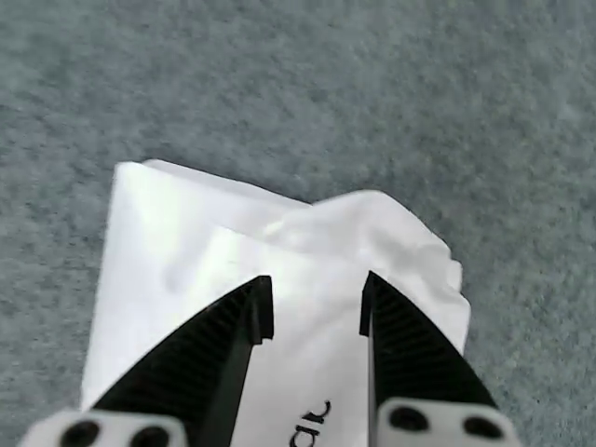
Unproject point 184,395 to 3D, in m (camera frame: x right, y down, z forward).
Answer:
(-0.020, 0.035, 0.083)

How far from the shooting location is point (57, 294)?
0.198 m

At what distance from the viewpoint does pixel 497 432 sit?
2.79 inches

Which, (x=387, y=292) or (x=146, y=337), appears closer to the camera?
(x=387, y=292)

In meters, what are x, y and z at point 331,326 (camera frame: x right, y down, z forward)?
(0.023, 0.054, 0.211)

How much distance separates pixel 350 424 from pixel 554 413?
0.491 ft

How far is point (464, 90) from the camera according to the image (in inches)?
8.95

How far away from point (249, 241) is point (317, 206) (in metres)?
0.037

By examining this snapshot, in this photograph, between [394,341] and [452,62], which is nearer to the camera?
[394,341]

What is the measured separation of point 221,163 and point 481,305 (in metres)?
0.170

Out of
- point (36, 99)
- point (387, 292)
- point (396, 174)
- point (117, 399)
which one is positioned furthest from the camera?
point (396, 174)

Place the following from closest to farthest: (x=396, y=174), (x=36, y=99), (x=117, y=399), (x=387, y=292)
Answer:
(x=117, y=399) → (x=387, y=292) → (x=36, y=99) → (x=396, y=174)

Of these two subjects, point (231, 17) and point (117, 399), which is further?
point (231, 17)

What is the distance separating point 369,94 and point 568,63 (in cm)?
12.2

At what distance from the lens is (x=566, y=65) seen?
239mm

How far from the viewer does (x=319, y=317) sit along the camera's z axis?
0.686 feet

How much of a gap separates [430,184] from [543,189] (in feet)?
0.237

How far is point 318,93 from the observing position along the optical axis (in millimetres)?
211

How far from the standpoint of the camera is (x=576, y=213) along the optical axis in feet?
0.832

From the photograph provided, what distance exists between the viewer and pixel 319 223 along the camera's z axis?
0.206 metres

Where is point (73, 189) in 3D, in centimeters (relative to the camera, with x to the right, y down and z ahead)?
(-9.7, -1.3, 19.3)

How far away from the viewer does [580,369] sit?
0.887ft

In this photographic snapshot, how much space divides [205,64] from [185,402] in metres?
0.160
